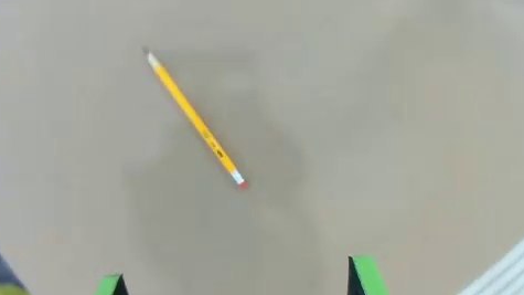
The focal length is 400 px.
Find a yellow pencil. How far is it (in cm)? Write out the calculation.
Location: (195, 120)
Endpoints: (144, 49), (245, 188)
Apparent size = sqrt((245 - 144)^2 + (188 - 49)^2) = 172 px
Real size: about 16.3 cm
Distance = focal length * real size / apparent size = 400 * 16.3 / 172 = 37.9 cm
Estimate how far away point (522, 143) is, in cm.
36.6
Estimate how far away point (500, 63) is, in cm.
35.4
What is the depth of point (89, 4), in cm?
35.5
